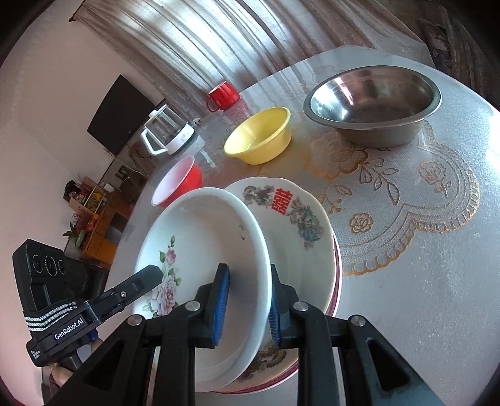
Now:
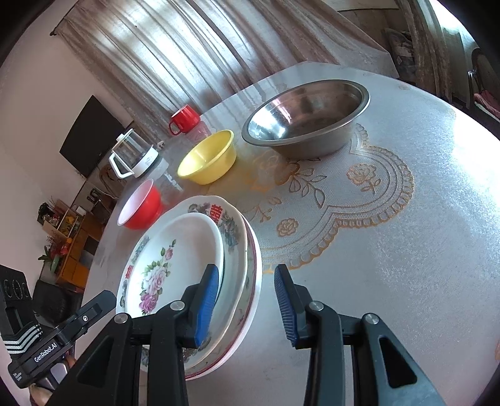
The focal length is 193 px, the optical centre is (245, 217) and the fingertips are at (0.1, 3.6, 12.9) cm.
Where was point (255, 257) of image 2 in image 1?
[337, 257]
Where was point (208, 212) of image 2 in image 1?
[272, 197]
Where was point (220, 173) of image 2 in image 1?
[274, 153]
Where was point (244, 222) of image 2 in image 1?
[325, 213]
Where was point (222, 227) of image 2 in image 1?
[293, 216]
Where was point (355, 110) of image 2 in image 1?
[429, 106]
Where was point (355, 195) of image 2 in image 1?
[428, 195]
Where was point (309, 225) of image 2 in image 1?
[385, 224]
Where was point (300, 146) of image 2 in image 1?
[373, 133]
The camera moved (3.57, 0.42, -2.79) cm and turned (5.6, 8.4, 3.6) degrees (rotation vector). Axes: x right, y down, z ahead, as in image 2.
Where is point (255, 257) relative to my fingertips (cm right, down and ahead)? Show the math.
In image 1: (337, 257)
Lens distortion: too large to triangulate
Depth ≈ 13.2 cm
Right of the camera = (x - centre x) * depth / focal length = (255 - 245) * 13.2 / 193 = 0.7 cm
Down from the camera = (y - centre y) * depth / focal length = (257 - 217) * 13.2 / 193 = 2.7 cm
Offset = (right, down, depth) - fingertips = (0.7, 2.7, 13.2) - (0.1, 3.6, 12.9) = (0.6, -0.9, 0.3) cm
Between the fingers? yes
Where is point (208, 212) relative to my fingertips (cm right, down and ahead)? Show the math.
In image 1: (272, 197)
Lens distortion: small
With the camera's turn undone = (272, 197) rotated by (-5.6, -8.4, -3.6) degrees = (243, 215)
Parallax in x = 243 - 208 = 35 px
Pixels from centre = 243 - 245 = -2 px
Depth = (focal length * move right - pixels from centre * move ahead) / parallax = (193 * 3.57 - (-2) * (-2.79)) / 35 = (689.01 - 5.58) / 35 = 683.43 / 35 = 19.5 cm
Right of the camera = (x - centre x) * depth / focal length = (208 - 245) * 19.5 / 193 = -3.7 cm
Down from the camera = (y - centre y) * depth / focal length = (212 - 217) * 19.5 / 193 = -0.5 cm
Offset = (right, down, depth) - fingertips = (-3.7, -0.5, 19.5) - (0.1, 3.6, 12.9) = (-3.8, -4.1, 6.6) cm
Between the fingers? no
